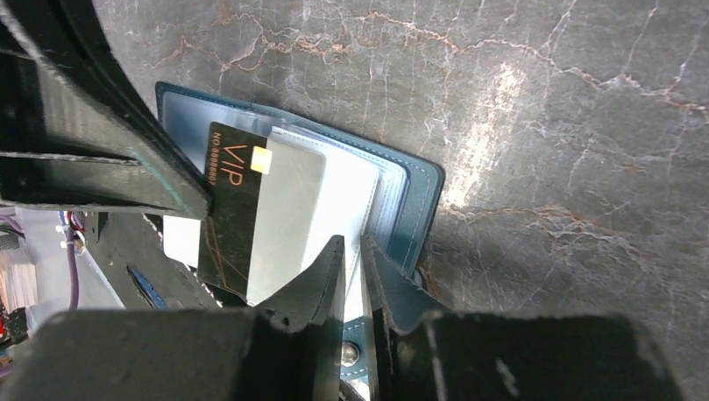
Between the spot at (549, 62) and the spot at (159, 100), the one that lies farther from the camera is the spot at (159, 100).
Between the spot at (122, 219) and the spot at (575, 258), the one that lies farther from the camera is the spot at (122, 219).
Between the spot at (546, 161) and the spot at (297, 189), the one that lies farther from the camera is the spot at (297, 189).
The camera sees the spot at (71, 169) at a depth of 0.162 m.
